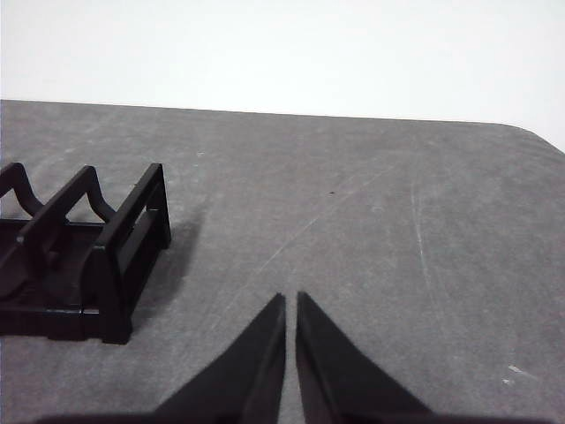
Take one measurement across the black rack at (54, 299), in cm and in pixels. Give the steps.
Physical size ≈ 13.0 cm
Opposite edges: (84, 338), (85, 166)
Size in the image = √((85 - 84)² + (338 - 166)²) = 172 px
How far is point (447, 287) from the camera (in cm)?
33.0
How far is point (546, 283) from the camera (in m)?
0.34
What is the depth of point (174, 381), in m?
0.24
